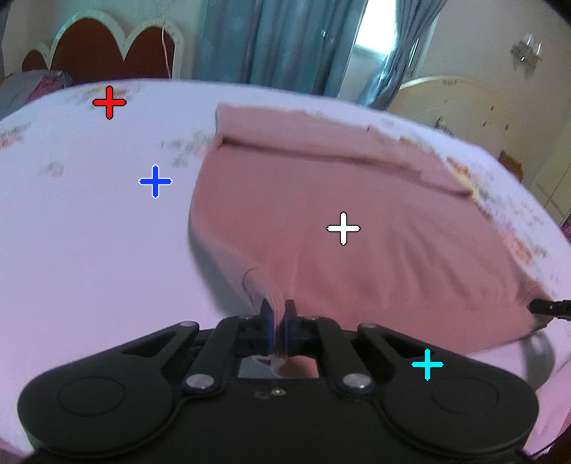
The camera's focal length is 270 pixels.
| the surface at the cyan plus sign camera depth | 6.1 cm. |
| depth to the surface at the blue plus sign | 26.1 cm. |
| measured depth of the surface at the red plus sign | 43.2 cm. |
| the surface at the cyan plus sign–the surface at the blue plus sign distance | 28.5 cm. |
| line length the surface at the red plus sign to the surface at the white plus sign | 55.0 cm. |
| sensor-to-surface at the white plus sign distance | 25.4 cm. |
